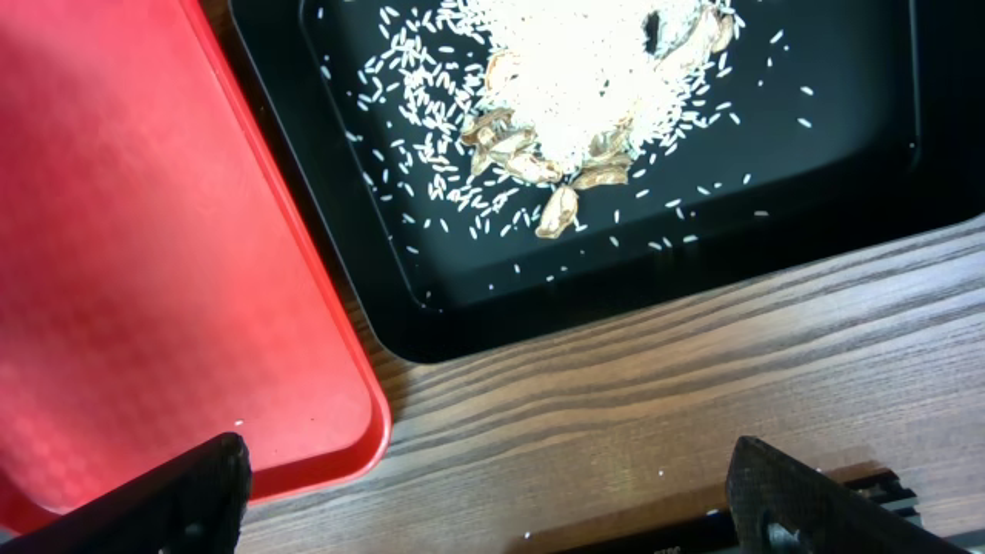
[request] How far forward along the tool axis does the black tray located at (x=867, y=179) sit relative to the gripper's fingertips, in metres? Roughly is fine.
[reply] 0.15 m along the approach axis.
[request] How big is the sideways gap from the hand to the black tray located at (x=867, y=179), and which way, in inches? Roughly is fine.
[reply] Roughly 7 in right for the black tray located at (x=867, y=179).
